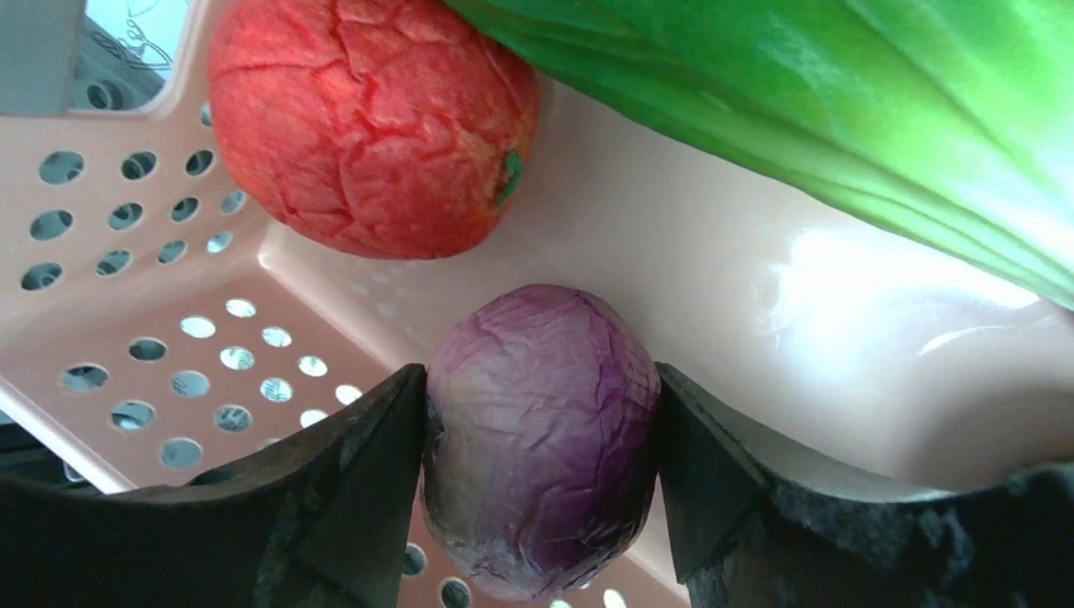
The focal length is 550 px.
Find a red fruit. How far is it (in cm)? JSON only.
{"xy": [369, 120], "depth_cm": 10.0}
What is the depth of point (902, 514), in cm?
4.5
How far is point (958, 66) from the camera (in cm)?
6.7
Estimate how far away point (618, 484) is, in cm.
11.2
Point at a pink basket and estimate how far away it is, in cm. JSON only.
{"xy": [153, 293], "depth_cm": 15.5}
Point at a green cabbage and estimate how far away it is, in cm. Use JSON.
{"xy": [822, 114], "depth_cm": 7.7}
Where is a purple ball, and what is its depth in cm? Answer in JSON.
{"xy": [540, 380], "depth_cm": 11.2}
